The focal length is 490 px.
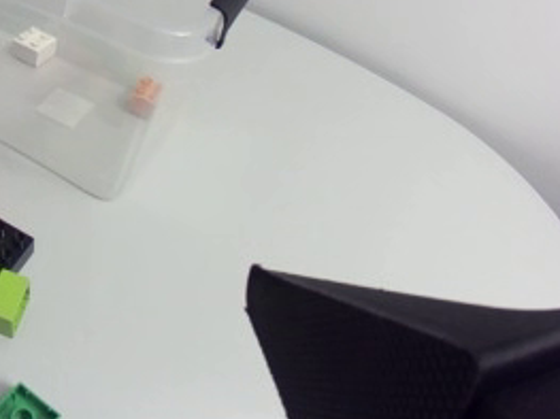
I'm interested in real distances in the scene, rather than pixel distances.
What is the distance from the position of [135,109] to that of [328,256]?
21.9 centimetres

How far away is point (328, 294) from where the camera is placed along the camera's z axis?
0.082 metres

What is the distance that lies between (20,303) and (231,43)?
0.410 m

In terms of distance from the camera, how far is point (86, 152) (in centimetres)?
31.3

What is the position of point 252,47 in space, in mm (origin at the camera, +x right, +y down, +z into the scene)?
(-28, -195, 568)

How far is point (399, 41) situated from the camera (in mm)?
635

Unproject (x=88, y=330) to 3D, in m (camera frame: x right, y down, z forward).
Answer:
(-0.120, 0.082, 0.291)

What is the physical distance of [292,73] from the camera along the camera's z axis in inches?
22.37

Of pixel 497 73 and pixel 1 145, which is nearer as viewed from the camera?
pixel 1 145

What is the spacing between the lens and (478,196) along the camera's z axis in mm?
579

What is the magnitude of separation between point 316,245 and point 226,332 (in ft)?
0.395

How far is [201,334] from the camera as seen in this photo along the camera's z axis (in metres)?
0.326

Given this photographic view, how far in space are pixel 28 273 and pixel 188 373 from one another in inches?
5.04

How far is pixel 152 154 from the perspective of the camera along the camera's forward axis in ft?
1.316

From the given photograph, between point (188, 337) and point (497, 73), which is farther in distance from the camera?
point (497, 73)

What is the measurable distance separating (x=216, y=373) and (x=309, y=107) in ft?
1.066

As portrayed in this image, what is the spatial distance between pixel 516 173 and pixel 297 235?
1.410ft

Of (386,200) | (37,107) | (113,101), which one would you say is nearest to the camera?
(113,101)

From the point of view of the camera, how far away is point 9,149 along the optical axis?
13.47 inches

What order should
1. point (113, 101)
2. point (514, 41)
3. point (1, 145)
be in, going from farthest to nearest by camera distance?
1. point (514, 41)
2. point (1, 145)
3. point (113, 101)

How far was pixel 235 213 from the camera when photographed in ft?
1.320

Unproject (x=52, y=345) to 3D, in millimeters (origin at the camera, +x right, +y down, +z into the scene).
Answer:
(-138, 90, 274)

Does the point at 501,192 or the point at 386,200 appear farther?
the point at 501,192
